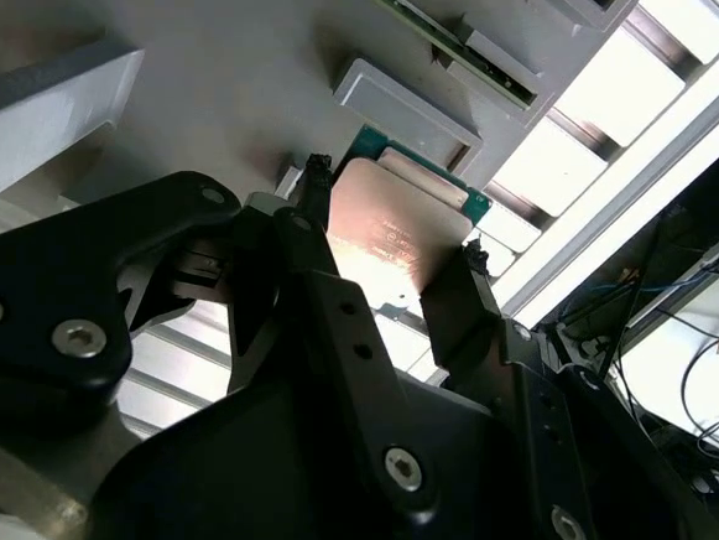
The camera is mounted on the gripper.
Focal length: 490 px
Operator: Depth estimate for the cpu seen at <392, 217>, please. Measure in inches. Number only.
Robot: 5.5
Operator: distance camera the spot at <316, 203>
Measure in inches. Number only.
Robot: 4.9
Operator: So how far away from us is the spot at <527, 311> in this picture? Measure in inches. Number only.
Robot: 10.0
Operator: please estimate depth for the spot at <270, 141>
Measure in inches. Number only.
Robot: 7.7
